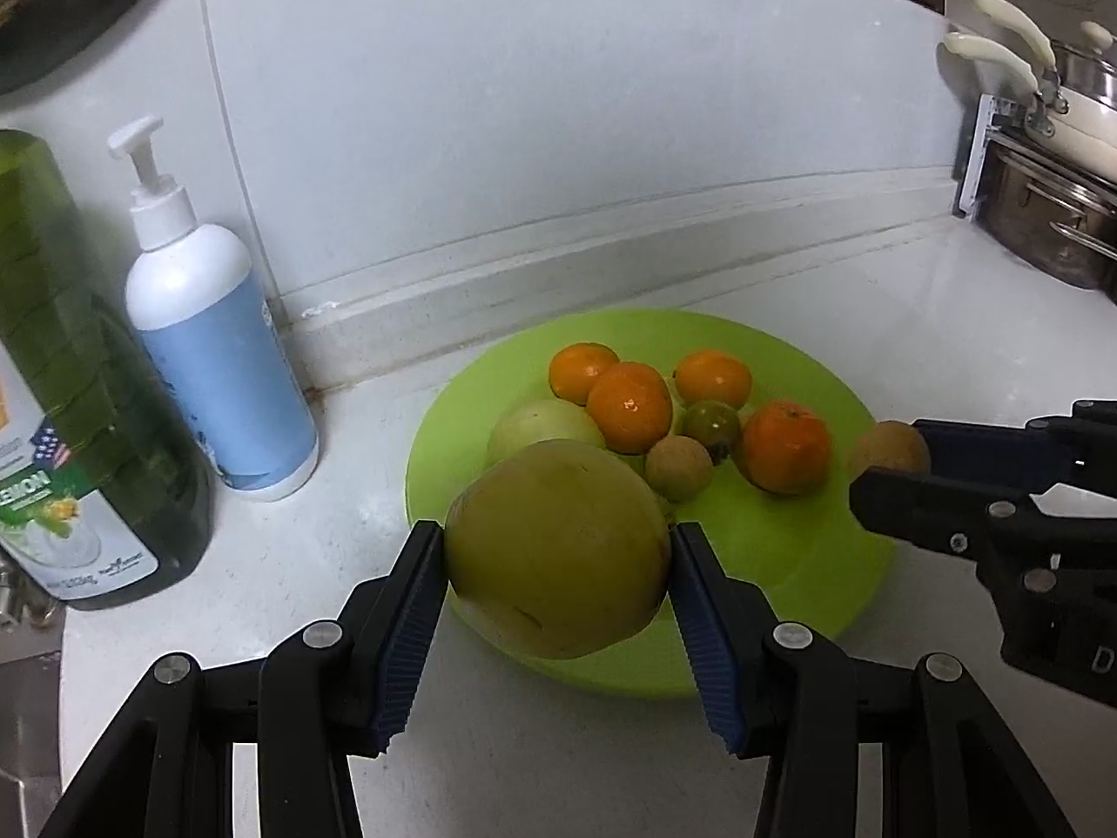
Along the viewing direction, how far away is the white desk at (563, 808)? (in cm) 13.6 cm
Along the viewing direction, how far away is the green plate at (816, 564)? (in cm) 18.5 cm
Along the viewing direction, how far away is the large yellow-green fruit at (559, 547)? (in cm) 9.7 cm
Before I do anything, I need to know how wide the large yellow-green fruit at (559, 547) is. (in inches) 1.7 in
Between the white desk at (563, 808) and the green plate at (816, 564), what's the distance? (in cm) 13.0 cm
